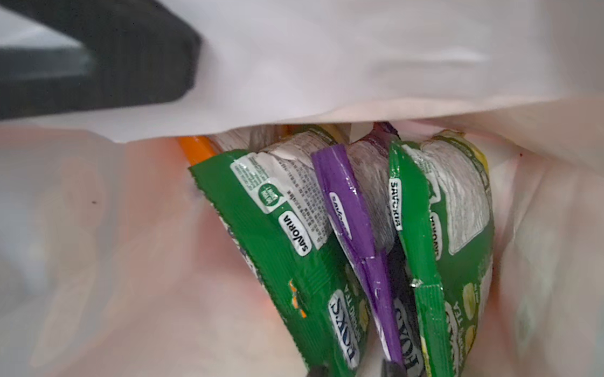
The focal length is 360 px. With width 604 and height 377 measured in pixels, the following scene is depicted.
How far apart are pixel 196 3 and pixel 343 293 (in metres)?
0.14

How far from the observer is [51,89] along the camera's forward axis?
0.07 metres

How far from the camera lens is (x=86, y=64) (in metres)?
0.07

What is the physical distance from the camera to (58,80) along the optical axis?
2.93 inches

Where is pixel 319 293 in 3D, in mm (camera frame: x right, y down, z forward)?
(9, 45, 168)

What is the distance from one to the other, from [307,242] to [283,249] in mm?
11

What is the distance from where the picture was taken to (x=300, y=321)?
16.6 cm

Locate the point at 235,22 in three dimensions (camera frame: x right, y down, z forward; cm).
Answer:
(-1.2, -3.0, 7.1)

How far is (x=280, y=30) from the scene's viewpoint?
0.07 metres

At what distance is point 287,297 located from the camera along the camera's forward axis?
163 millimetres

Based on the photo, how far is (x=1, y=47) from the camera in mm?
73

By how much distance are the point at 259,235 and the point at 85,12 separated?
0.11 metres

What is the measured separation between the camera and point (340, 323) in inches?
6.84

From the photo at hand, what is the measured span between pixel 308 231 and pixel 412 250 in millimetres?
47

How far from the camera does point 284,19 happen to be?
0.223 feet

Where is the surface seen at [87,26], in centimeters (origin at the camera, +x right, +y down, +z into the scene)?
(-3.6, -2.6, 6.8)
